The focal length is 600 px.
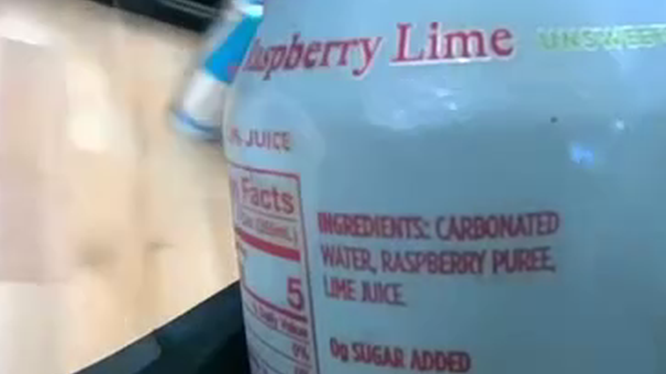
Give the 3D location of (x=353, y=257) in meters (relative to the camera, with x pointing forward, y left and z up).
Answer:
(0.056, -0.002, -0.007)

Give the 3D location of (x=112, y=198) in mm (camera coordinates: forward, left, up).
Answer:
(438, 150, -8)

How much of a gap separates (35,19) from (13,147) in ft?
0.485

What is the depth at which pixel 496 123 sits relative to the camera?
0.047 m

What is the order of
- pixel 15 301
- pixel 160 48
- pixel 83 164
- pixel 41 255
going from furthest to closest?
1. pixel 160 48
2. pixel 83 164
3. pixel 41 255
4. pixel 15 301

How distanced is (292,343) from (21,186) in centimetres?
39.4

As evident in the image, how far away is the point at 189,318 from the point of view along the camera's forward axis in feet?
0.273

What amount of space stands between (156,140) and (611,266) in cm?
47.8

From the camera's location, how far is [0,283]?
1.188 ft

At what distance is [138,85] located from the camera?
529 millimetres

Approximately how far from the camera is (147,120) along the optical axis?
508mm

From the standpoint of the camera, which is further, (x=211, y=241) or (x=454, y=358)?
(x=211, y=241)

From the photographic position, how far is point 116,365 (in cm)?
7.1

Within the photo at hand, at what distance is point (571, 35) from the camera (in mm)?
48

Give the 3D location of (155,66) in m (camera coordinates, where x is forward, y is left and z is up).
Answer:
(0.557, 0.156, 0.107)

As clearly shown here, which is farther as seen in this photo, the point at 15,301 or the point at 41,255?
the point at 41,255

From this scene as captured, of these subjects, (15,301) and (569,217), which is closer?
(569,217)

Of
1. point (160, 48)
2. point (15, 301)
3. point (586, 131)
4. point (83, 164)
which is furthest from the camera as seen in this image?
point (160, 48)

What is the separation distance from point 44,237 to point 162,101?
0.575 feet

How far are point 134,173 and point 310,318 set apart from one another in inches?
16.82

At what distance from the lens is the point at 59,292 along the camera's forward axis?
37.4cm

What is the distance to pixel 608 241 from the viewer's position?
0.160 ft
